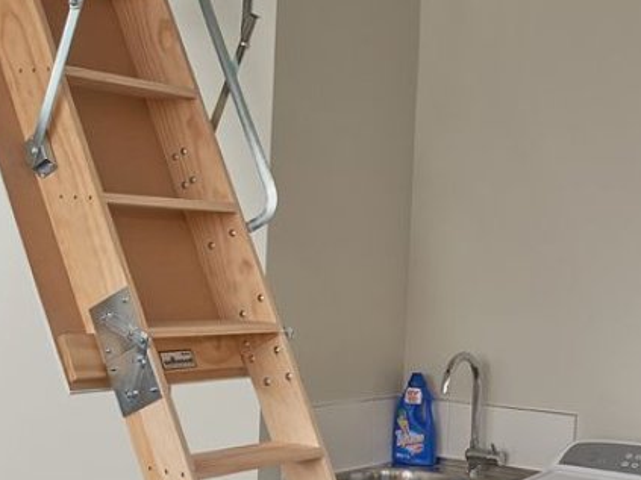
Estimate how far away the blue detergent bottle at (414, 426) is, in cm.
377.9
